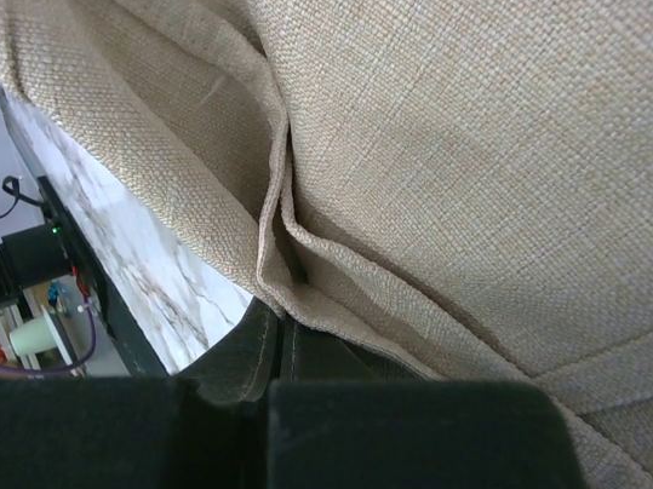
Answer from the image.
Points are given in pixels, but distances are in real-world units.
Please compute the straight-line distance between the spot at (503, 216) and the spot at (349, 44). 4 centimeters.
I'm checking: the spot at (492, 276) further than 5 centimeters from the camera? Yes.
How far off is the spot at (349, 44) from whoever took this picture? 8 centimeters.
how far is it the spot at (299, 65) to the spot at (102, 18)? 5 centimeters.
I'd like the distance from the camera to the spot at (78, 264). 50 centimeters.
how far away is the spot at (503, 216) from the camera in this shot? 8 centimeters.
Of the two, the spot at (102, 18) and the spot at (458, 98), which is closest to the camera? The spot at (458, 98).
